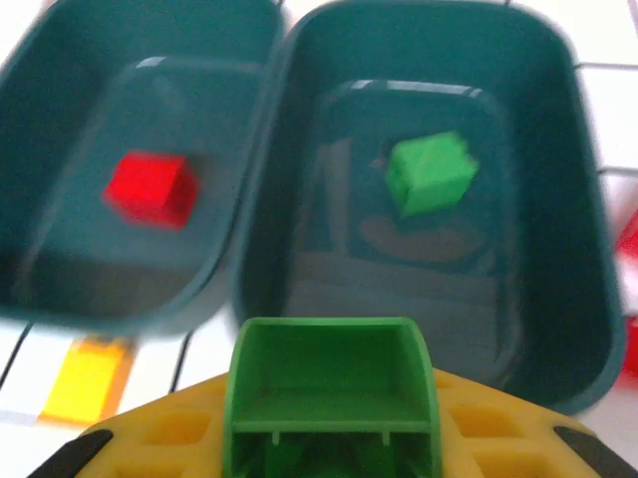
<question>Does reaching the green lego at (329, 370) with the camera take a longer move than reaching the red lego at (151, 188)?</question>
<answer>no</answer>
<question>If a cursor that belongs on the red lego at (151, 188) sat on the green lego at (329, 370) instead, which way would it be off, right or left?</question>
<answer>right</answer>
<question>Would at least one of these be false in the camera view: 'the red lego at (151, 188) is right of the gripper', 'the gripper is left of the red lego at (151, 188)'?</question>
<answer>yes</answer>
